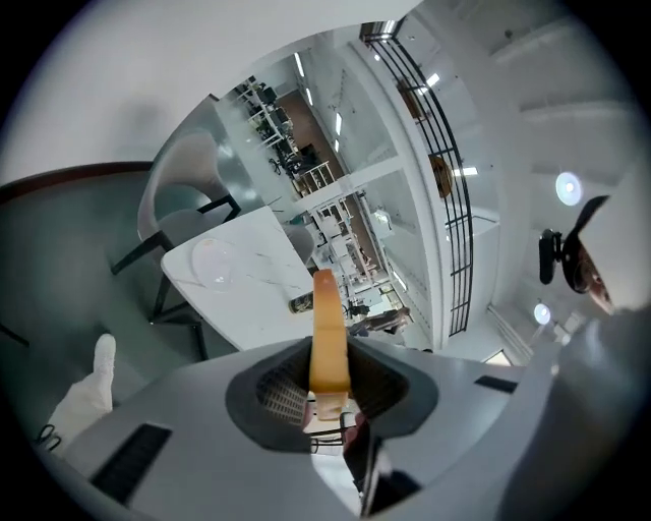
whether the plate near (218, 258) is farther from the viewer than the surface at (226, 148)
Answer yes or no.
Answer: No.
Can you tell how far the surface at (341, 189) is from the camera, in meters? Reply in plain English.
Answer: The z-distance from the camera to the surface at (341, 189) is 2.277 meters.
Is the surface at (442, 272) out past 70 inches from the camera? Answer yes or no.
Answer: Yes.
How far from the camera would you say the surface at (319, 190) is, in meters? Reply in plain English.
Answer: Seen from the camera, the surface at (319, 190) lies at a depth of 2.290 meters.
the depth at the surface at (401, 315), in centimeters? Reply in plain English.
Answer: The surface at (401, 315) lies at roughly 286.7 centimeters from the camera.
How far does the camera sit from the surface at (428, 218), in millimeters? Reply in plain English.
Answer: Seen from the camera, the surface at (428, 218) lies at a depth of 2360 millimeters.
